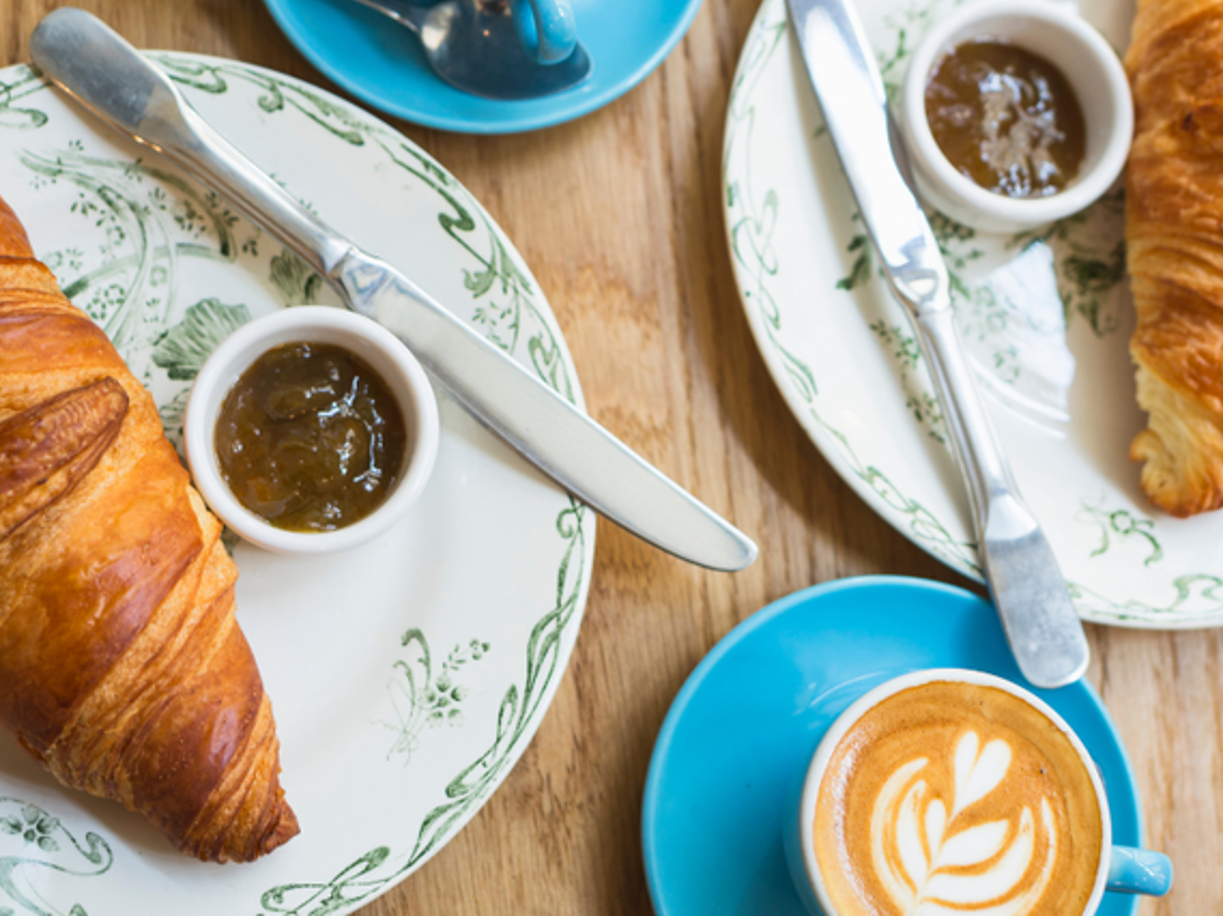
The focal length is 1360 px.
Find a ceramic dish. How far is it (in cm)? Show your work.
Position in the image: (379, 364)
Opposite edges: (183, 437), (439, 409)
Apparent size = √((439 - 183)² + (437 - 409)²) = 258 px
Real size ≈ 6.0 cm
Depth = focal length · real size / apparent size = 1360 · 6.0 / 258 = 31.6 cm
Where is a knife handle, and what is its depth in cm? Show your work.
Position in the image: (1004, 521)
Opposite edges: (927, 310), (1065, 684)
Apparent size = √((1065 - 927)² + (684 - 310)²) = 399 px
Real size ≈ 10.6 cm
Depth = focal length · real size / apparent size = 1360 · 10.6 / 399 = 36.1 cm
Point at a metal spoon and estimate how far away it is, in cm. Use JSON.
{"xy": [437, 26], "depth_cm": 36.1}
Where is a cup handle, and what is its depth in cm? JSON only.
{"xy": [544, 13], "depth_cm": 34.2}
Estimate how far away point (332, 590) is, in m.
0.337
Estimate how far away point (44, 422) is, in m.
0.289
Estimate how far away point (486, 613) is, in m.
0.335
